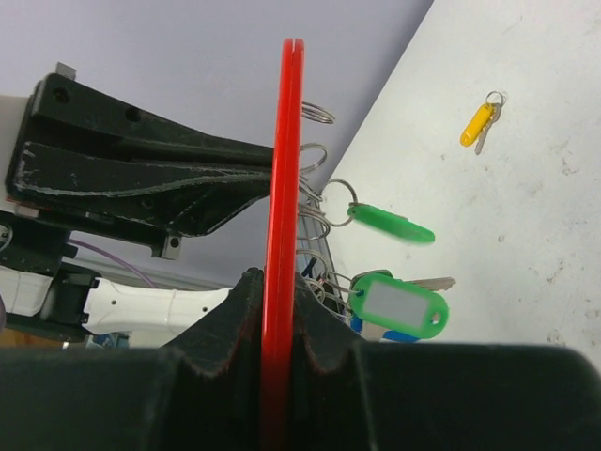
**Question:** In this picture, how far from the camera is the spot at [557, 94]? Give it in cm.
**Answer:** Somewhere near 36cm.

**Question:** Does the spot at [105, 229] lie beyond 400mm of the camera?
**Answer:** no

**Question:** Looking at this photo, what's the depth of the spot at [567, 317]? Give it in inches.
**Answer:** 12in from the camera.

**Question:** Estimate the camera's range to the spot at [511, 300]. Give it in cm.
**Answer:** Around 35cm.

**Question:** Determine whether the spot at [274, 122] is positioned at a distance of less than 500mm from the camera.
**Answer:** no

